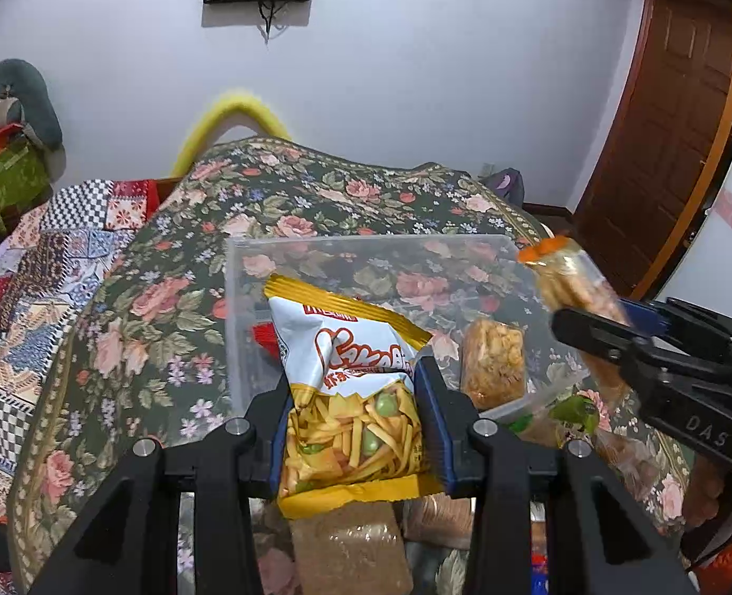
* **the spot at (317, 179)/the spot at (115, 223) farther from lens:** The spot at (115, 223).
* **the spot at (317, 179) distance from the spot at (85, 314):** 41 cm.
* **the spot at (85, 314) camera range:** 27 cm.
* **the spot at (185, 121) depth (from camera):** 103 cm.
